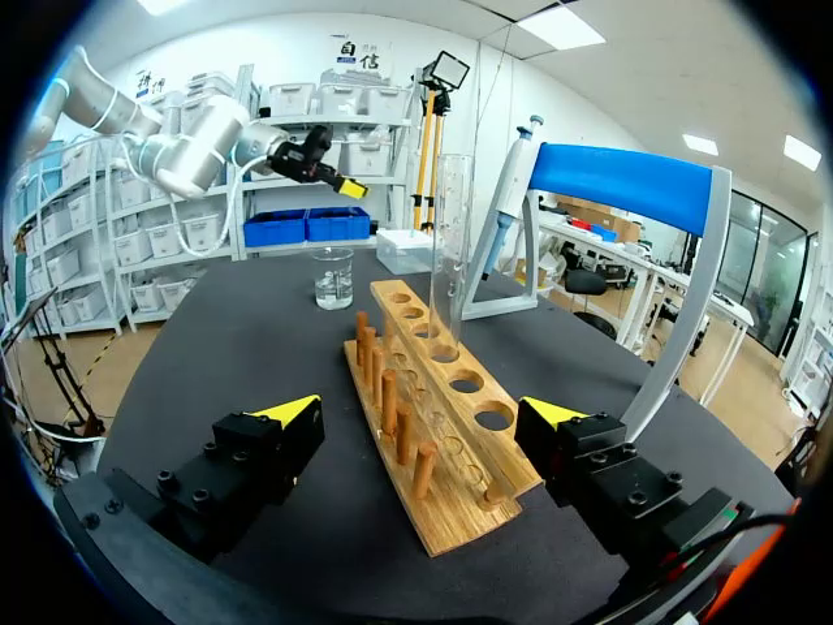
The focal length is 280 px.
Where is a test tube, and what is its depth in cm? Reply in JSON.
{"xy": [456, 176], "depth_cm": 13.3}
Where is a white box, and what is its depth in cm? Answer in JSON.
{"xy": [288, 98], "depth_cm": 118.1}
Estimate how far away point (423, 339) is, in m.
0.198
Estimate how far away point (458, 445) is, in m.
0.192
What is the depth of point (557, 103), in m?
2.416
